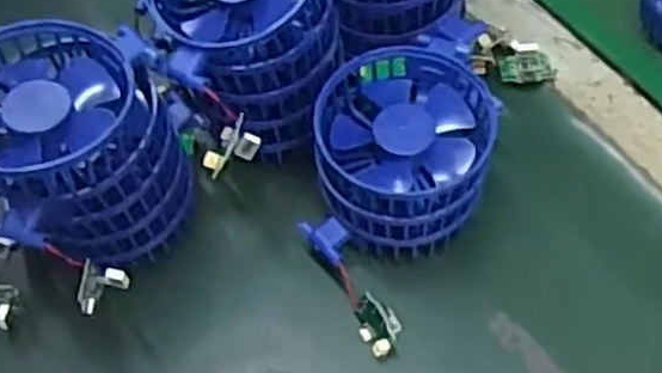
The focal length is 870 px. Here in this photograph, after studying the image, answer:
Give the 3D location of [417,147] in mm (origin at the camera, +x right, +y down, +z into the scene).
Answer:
(43, -19, 431)

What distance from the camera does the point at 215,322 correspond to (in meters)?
0.470

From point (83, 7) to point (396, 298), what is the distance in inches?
11.73

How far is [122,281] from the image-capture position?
41.7 centimetres

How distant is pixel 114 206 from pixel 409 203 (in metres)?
0.140

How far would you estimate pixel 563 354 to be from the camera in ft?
1.451

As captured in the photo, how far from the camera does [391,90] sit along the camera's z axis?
0.458 meters

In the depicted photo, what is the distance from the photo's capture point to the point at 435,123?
0.440 m

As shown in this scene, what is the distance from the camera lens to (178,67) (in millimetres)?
407

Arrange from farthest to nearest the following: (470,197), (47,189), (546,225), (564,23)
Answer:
(564,23), (546,225), (470,197), (47,189)

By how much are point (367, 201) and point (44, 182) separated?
151mm

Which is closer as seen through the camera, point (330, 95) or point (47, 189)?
point (47, 189)

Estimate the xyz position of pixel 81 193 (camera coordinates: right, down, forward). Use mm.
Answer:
(-111, 3, 389)

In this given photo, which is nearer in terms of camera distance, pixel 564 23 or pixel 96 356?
pixel 96 356

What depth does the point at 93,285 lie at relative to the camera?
41.1 centimetres

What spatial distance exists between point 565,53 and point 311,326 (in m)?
0.231

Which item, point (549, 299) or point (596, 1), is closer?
point (549, 299)

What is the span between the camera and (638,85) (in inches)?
20.60

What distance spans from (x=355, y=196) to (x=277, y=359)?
3.91 inches

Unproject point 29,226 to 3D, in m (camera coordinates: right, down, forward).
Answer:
(-0.135, 0.018, 0.390)

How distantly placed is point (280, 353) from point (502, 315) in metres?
0.119

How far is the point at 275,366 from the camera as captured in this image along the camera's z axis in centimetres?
45.6

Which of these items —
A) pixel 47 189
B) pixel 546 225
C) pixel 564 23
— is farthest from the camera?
pixel 564 23
